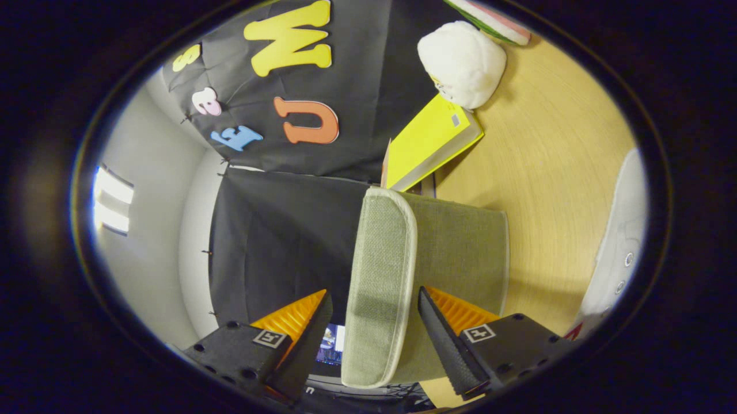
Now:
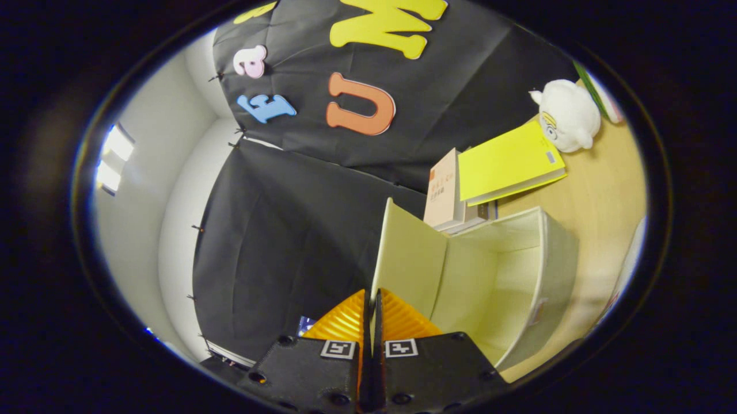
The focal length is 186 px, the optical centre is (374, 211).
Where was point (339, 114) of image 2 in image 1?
[295, 131]
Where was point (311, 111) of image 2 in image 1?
[274, 134]
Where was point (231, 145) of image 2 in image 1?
[220, 174]
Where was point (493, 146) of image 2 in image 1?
[417, 126]
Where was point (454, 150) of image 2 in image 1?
[390, 140]
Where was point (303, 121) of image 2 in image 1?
[271, 143]
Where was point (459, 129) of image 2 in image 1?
[399, 118]
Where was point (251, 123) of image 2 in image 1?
[232, 153]
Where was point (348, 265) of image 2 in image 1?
[340, 263]
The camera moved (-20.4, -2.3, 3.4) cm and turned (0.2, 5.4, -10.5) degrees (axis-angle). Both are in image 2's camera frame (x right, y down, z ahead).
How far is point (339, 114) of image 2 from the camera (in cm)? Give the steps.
Match in image 1: (295, 131)
Lens distortion: too large to triangulate
Estimated depth ≈ 65.0 cm
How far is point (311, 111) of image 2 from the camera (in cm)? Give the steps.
Match in image 1: (274, 134)
Lens distortion: too large to triangulate
Estimated depth ≈ 65.7 cm
